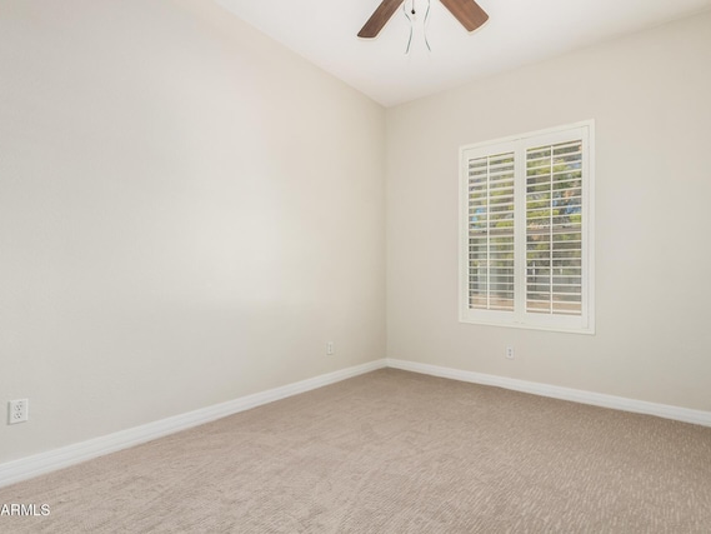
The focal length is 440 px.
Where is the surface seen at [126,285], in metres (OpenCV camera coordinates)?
(-1.37, 0.11, 2.66)

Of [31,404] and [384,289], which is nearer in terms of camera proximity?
[31,404]

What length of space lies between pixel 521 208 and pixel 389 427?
2130 millimetres

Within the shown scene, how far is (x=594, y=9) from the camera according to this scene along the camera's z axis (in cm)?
301

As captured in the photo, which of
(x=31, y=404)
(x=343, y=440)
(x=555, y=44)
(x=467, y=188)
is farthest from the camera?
(x=467, y=188)

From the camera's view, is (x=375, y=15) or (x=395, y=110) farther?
(x=395, y=110)

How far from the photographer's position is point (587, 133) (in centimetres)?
345

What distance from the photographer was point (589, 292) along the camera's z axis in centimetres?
343

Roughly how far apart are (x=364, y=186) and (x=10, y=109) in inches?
114

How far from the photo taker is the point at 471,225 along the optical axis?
4.10 metres

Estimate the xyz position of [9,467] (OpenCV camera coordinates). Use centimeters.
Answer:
(-172, 100, 221)

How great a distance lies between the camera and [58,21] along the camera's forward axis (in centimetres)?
239

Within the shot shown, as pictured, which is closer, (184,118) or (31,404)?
(31,404)

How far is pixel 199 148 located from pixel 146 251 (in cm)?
80

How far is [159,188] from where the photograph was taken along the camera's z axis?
2.81 metres

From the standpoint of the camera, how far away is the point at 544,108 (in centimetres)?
368

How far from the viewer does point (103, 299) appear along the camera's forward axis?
100 inches

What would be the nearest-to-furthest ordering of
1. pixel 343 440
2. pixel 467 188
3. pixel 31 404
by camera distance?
pixel 31 404 → pixel 343 440 → pixel 467 188

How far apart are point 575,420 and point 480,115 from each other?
271cm

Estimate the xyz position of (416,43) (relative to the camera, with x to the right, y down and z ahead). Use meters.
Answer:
(0.49, -1.78, 3.49)

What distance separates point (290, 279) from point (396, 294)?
1.41m

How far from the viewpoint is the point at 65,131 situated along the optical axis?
242 centimetres

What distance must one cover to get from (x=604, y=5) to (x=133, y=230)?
3.44m
